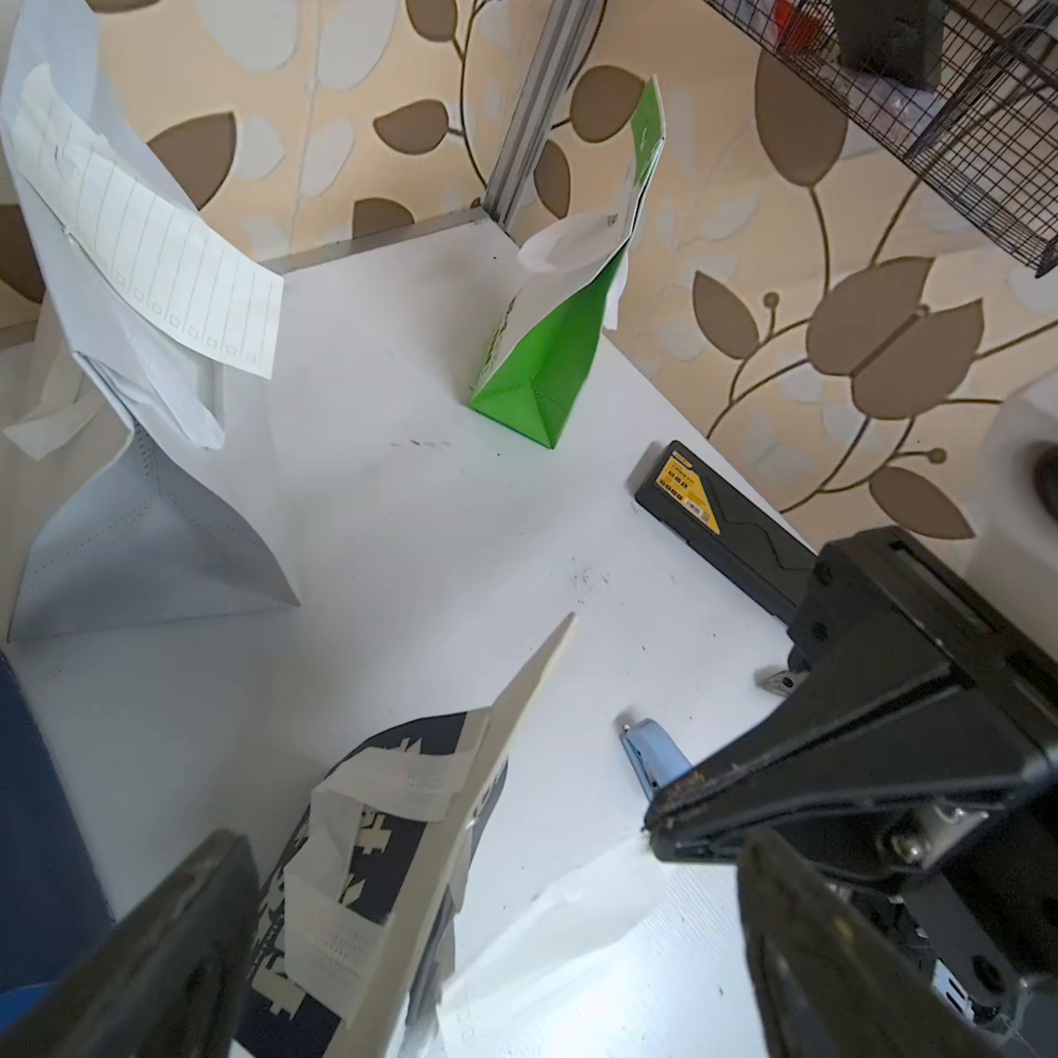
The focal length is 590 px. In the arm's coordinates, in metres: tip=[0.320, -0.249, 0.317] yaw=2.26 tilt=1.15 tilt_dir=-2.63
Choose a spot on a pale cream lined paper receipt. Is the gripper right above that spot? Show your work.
Pale cream lined paper receipt: at (172, 266)
Where the gripper would land: (297, 961)
Offset right in the image ≈ -0.132 m
Offset up in the image ≈ 0.266 m
Image right, in the arm's axes = (cos(yaw), sin(yaw)) = (cos(2.26), sin(2.26)) = (-0.636, 0.772)
Image up, in the arm's axes = (-sin(yaw), cos(yaw)) = (-0.772, -0.636)
Move = offset right × image right + offset up × image up = -0.132 × (-0.636, 0.772) + 0.266 × (-0.772, -0.636) = (-0.121, -0.271) m
Goal = tip + move = (0.320, -0.249) + (-0.121, -0.271) = (0.199, -0.520) m
Length of the move = √((-0.121)² + (-0.271)²) = 0.297 m
Lined up (within 0.02 m)? 0.297 ≥ 0.02, so no
